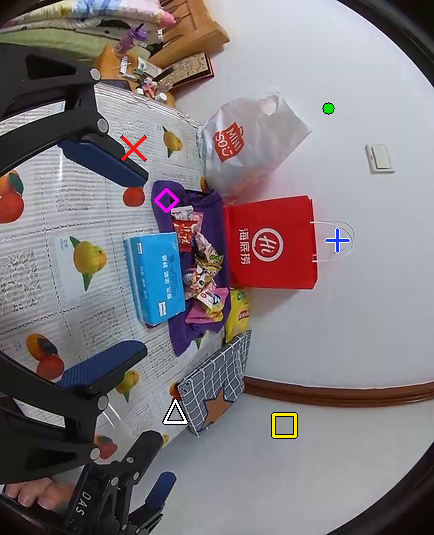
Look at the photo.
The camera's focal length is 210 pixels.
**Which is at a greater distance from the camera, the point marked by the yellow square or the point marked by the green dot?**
The point marked by the yellow square.

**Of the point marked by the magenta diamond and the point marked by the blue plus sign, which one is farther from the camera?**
The point marked by the blue plus sign.

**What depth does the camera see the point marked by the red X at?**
13.9 inches.

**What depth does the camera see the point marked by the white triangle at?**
17.5 inches.

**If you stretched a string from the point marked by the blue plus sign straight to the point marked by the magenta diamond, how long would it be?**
18.8 inches.

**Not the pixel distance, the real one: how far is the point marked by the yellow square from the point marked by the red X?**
35.5 inches.

